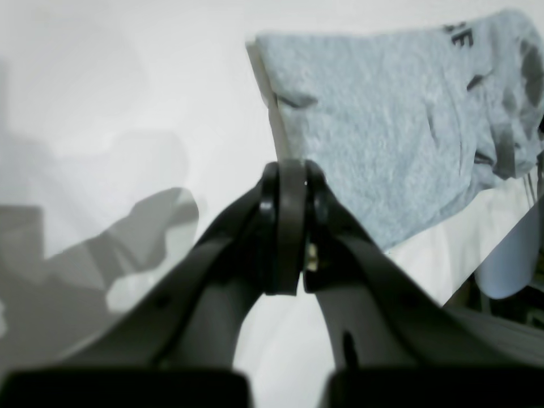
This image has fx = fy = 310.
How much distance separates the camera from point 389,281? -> 6.7 centimetres.
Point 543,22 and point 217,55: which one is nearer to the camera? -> Point 217,55.
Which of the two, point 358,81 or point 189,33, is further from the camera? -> Point 358,81.
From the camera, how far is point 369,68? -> 24.5 centimetres.
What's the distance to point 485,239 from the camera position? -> 42.1 centimetres.
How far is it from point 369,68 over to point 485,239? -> 32.7 centimetres.
